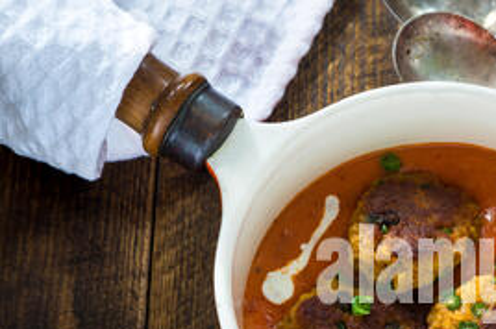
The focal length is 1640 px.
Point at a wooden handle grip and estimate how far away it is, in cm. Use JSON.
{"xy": [176, 113], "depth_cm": 64.1}
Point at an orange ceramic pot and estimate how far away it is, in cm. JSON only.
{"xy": [398, 124], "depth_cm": 69.0}
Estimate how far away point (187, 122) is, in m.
0.64
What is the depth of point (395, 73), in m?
0.75
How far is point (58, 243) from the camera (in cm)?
73.2
